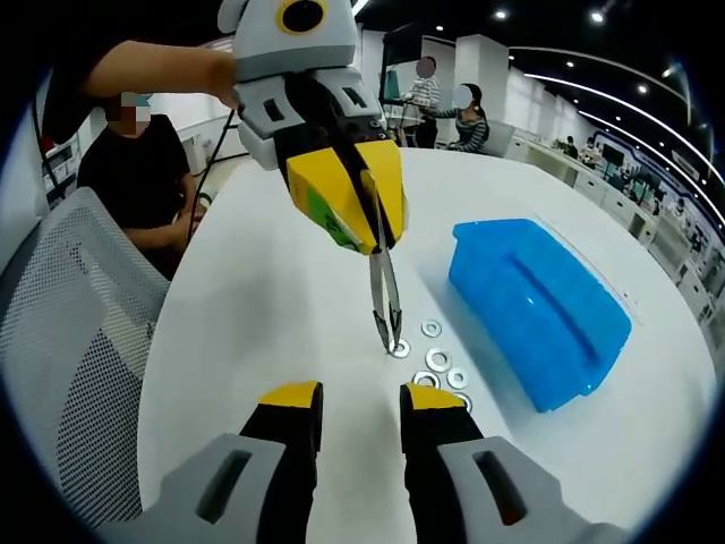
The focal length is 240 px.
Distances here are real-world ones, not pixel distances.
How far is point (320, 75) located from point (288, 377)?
0.195 m

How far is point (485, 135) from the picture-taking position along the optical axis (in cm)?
148.2

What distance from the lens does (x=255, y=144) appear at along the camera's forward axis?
0.090m

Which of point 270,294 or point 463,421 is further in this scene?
point 270,294

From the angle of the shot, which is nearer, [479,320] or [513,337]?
[513,337]

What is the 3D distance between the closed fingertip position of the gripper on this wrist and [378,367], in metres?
0.025

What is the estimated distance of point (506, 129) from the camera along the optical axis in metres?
1.548

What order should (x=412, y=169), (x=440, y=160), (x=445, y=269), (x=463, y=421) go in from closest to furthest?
(x=463, y=421)
(x=445, y=269)
(x=412, y=169)
(x=440, y=160)

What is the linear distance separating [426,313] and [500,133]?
7.310 feet

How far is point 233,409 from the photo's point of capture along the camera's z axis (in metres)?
0.118

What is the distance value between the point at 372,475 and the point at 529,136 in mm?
5893

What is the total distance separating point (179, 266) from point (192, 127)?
4.680 m

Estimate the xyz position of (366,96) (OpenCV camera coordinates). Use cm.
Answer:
(0.1, -10.1, 10.8)

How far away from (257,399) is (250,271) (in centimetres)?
13.0

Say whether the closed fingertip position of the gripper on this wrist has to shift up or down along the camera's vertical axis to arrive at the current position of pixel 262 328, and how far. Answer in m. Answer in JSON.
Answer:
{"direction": "up", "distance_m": 0.022}

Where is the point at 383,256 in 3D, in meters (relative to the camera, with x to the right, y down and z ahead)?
(0.007, -0.008, 0.096)

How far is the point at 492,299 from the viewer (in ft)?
0.528

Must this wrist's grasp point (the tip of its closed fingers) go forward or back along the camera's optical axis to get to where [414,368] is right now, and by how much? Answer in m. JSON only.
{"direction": "forward", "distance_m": 0.024}

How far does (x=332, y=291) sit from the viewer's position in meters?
0.201

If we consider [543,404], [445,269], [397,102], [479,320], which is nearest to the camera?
[543,404]

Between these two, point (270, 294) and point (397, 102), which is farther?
point (397, 102)

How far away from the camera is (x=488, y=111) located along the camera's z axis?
9.522 ft

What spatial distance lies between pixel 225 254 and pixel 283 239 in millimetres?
70

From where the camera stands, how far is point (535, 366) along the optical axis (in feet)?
0.400

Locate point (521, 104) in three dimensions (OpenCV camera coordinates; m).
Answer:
(3.189, -3.486, 3.123)

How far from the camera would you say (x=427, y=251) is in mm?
251

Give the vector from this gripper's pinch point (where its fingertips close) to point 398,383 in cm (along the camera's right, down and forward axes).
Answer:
(1.7, 0.7, 1.6)
